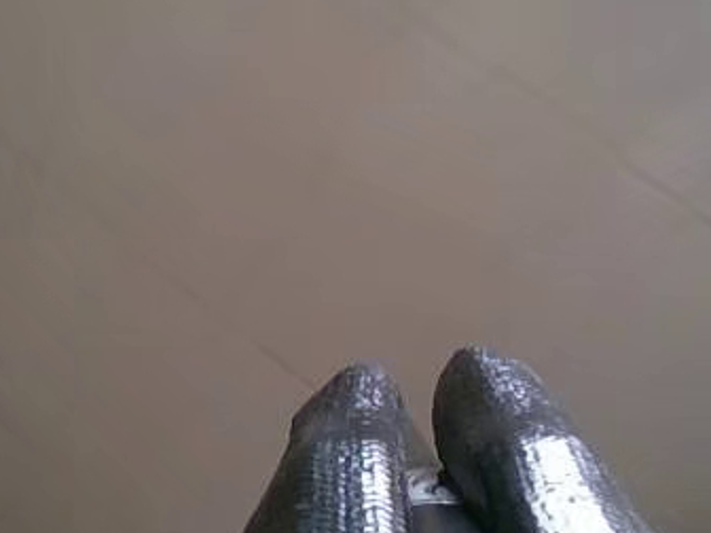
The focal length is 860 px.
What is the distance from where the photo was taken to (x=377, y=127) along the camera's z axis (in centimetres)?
49.6

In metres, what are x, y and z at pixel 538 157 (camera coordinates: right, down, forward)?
(0.097, -0.057, 0.462)

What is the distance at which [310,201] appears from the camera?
0.530 meters

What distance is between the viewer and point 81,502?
778 mm

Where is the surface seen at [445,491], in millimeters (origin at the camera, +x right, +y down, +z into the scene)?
(8, 20, 73)

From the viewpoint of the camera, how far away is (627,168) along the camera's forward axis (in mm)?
445

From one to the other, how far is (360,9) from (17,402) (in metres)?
0.506

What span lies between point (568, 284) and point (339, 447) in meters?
0.425

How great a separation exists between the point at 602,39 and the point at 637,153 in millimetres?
59

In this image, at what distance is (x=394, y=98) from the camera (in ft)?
1.596

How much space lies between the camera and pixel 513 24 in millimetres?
446

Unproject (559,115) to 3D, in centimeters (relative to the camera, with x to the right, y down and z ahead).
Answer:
(10.5, -7.7, 45.1)

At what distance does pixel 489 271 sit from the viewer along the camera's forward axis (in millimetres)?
495

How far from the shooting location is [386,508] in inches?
2.53

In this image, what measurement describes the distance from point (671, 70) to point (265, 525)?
1.329ft

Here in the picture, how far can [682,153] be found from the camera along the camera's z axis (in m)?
0.430
